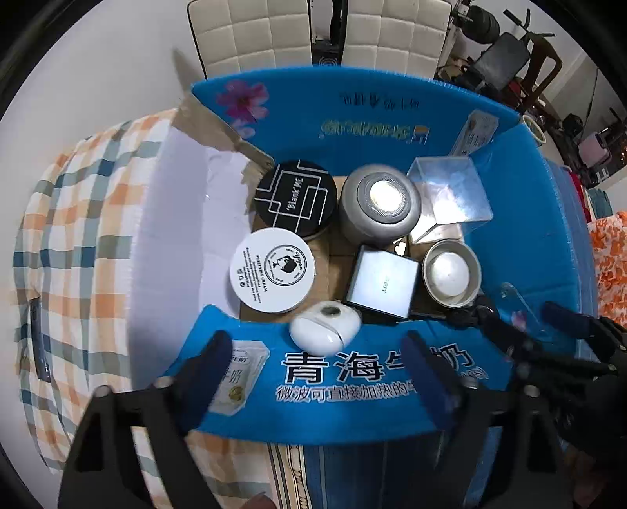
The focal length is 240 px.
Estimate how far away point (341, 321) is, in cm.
17.3
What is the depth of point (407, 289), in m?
0.187
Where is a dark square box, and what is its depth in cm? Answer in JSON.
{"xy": [382, 283], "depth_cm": 18.8}
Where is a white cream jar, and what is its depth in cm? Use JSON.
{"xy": [272, 269], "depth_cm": 17.7}
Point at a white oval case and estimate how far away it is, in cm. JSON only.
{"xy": [325, 327], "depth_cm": 16.8}
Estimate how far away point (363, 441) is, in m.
0.093
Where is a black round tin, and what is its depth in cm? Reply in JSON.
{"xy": [296, 197], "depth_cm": 19.9}
